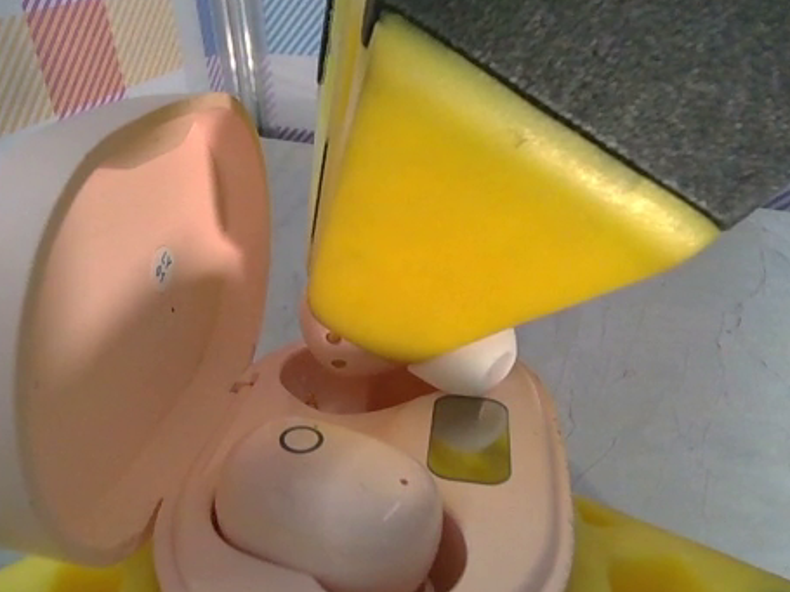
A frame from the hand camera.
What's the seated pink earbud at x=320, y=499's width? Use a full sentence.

The seated pink earbud at x=320, y=499 has a width of 1.6 centimetres.

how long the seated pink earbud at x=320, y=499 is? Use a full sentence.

In real life, the seated pink earbud at x=320, y=499 is about 2.4 centimetres long.

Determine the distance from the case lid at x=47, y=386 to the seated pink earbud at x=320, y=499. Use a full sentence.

The 3D distance between the case lid at x=47, y=386 and the seated pink earbud at x=320, y=499 comes to 2.9 centimetres.

